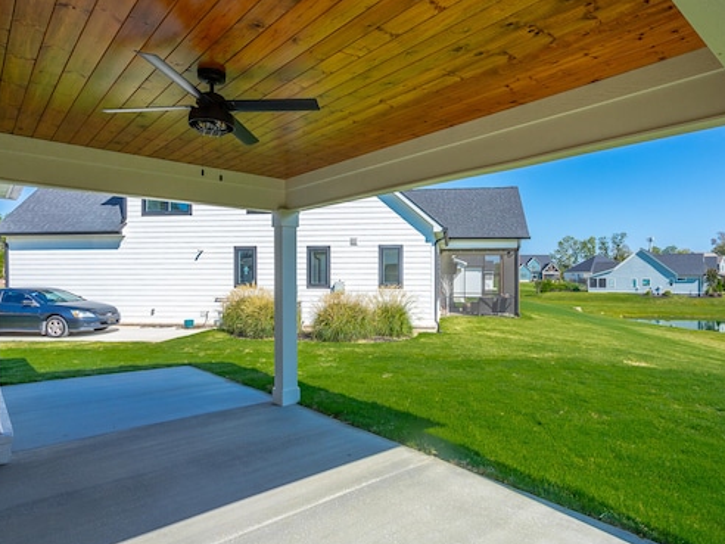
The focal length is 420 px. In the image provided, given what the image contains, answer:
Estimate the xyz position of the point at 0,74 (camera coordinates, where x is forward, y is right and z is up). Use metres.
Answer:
(2.65, -2.11, 1.17)

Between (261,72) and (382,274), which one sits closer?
(261,72)

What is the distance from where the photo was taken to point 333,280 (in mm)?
11679

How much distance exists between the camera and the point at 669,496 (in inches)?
113

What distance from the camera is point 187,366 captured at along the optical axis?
7733mm

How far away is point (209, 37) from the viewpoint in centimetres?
214

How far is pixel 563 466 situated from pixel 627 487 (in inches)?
19.1

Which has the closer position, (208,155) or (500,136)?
(500,136)

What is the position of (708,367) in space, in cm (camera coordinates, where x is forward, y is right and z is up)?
(712, 624, -173)

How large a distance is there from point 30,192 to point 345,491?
54.3 ft

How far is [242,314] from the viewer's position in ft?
34.7

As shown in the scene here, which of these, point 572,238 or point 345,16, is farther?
point 572,238

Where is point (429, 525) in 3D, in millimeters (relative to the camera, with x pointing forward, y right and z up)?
(2754, 445, -1629)

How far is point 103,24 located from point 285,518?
119 inches

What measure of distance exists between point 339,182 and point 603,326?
505 inches

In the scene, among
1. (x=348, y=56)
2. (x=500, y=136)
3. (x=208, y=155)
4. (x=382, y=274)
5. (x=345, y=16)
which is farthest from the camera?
(x=382, y=274)

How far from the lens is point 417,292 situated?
11.3 meters

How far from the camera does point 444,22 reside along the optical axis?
6.17 ft

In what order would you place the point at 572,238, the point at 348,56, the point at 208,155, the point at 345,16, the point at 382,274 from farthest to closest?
1. the point at 572,238
2. the point at 382,274
3. the point at 208,155
4. the point at 348,56
5. the point at 345,16

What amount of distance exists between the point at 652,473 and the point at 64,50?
15.8ft

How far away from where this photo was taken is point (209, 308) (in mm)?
12430

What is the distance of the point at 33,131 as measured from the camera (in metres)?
3.79

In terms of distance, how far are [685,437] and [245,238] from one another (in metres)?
10.9
